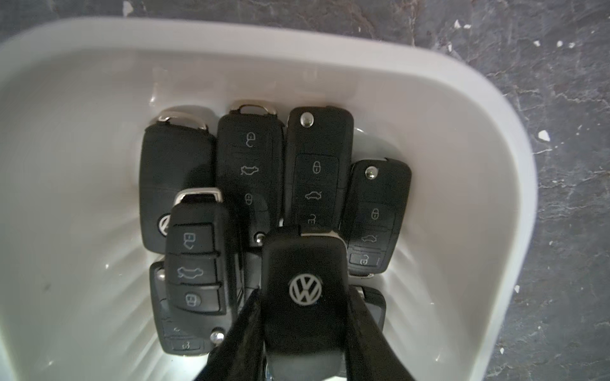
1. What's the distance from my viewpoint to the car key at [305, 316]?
Around 79 mm
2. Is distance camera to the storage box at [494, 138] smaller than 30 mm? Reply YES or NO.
NO
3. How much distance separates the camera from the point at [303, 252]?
Around 79 mm
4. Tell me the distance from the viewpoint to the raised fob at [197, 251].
Around 90 mm
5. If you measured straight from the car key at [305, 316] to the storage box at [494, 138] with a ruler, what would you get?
Around 81 mm
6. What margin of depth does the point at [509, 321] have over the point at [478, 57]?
Around 51 mm
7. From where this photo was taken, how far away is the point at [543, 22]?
Around 111 mm
